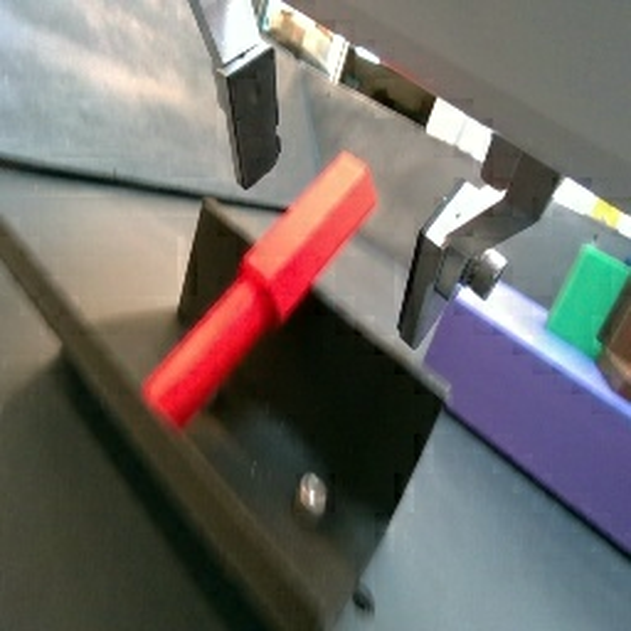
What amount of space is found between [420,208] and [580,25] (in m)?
0.512

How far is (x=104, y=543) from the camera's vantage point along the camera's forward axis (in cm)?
9.7

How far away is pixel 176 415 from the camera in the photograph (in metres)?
0.111

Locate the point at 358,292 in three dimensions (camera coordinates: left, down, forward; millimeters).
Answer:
(-48, -17, 371)

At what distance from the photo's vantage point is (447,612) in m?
0.127

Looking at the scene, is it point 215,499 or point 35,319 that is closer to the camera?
point 215,499

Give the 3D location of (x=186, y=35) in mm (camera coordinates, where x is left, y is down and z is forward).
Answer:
(128, -219, 399)

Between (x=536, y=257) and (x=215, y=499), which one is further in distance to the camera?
(x=536, y=257)

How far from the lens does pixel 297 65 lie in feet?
2.003

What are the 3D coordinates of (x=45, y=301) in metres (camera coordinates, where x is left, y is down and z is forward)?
(0.066, -0.002, 0.095)

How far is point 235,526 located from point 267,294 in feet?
0.207

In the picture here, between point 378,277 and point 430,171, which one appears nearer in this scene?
point 378,277

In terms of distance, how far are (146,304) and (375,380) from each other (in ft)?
0.390

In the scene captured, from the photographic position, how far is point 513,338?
224mm

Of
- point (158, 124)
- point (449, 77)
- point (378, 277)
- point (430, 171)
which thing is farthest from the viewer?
point (430, 171)

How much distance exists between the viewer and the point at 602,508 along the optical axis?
0.686 feet

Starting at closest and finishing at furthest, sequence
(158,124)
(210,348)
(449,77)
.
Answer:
(449,77) → (210,348) → (158,124)

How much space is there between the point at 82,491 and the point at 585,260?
1.082 feet

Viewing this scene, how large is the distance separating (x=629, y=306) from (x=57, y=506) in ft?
1.100

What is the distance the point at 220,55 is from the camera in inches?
5.35

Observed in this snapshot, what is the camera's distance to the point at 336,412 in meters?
0.144

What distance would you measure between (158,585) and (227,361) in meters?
0.048

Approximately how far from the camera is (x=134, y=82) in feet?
1.073
